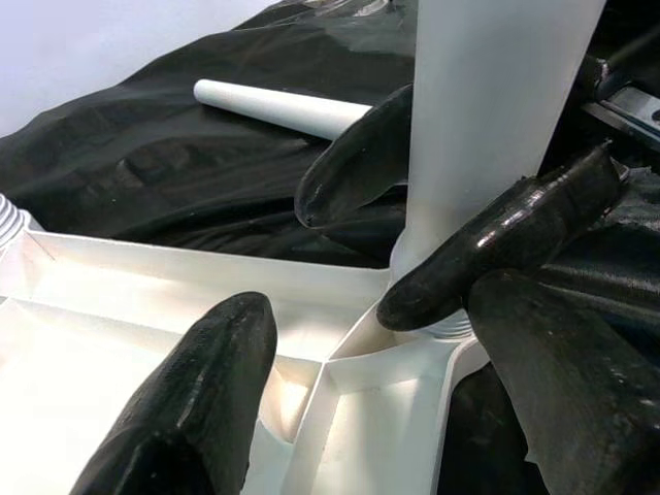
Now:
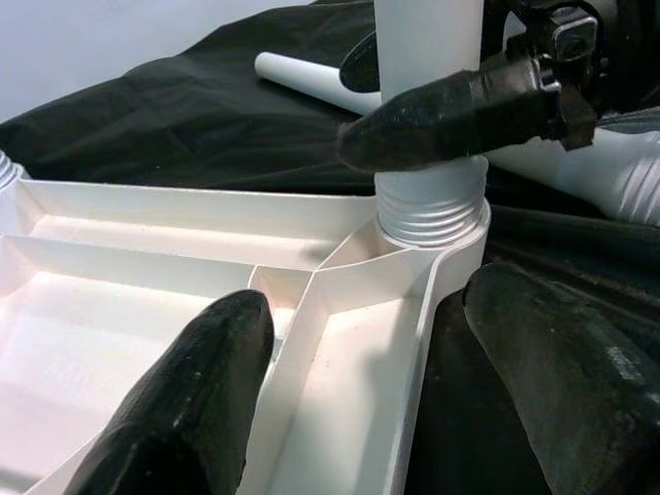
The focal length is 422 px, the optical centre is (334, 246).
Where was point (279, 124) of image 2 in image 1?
[225, 147]
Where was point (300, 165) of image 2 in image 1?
[248, 184]
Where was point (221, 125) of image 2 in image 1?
[169, 154]
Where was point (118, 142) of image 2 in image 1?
[69, 183]
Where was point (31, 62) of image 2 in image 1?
out of view
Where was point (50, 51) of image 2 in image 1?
out of view
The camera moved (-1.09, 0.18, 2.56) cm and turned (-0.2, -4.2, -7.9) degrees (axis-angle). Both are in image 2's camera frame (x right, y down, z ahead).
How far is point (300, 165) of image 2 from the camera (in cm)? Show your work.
Match in image 1: (248, 184)
Lens distortion: small
With the camera's turn undone = (248, 184) rotated by (0.2, 4.2, 7.9) degrees = (289, 174)
Parallax in x = 289 - 300 = -11 px
Pixels from centre = 289 - 334 = -45 px
Depth = (focal length · move right - pixels from centre · move ahead) / parallax = (422 · (-1.09) - (-45) · 2.56) / (-11) = (-459.98 - (-115.2)) / (-11) = -344.78 / (-11) = 31.3 cm
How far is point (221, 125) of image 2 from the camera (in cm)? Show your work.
Match in image 1: (169, 154)
Lens distortion: small
With the camera's turn undone = (169, 154) rotated by (0.2, 4.2, 7.9) degrees = (217, 135)
Parallax in y = 135 - 125 = 10 px
Pixels from centre = 135 - 246 = -111 px
Depth = (focal length · move down - pixels from centre · move ahead) / parallax = (422 · 0.18 - (-111) · 2.56) / 10 = (75.96 - (-284.16)) / 10 = 360.12 / 10 = 36.0 cm
